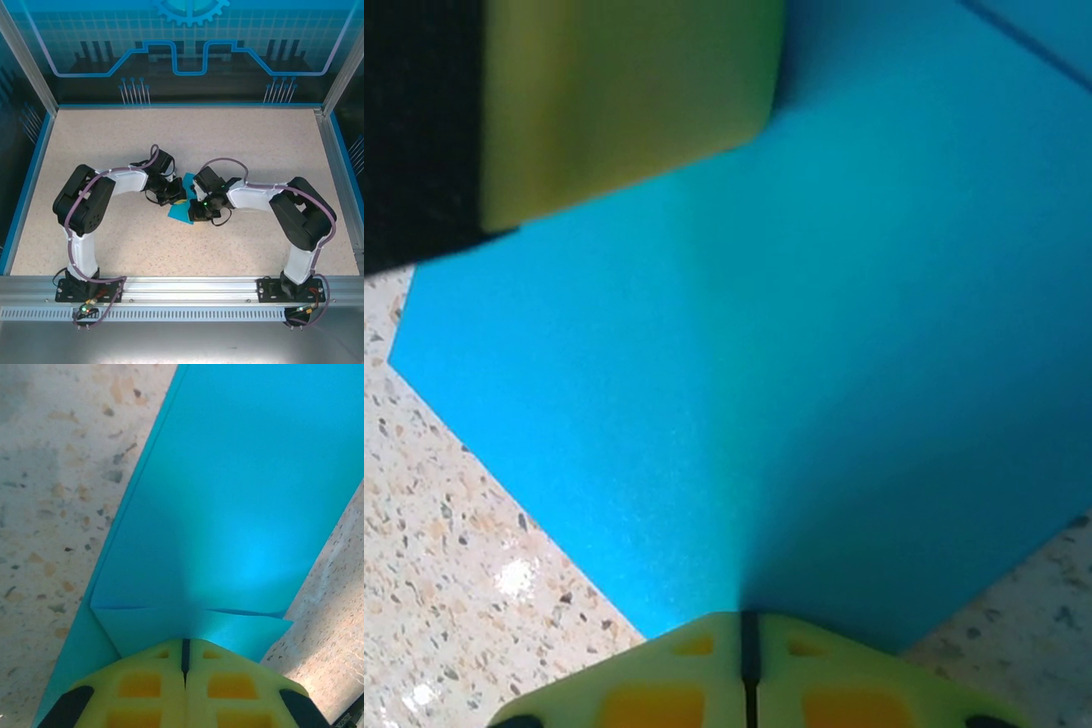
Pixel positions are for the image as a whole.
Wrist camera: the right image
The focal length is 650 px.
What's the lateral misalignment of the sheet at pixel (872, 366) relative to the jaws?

Close to 1.3 cm to the right.

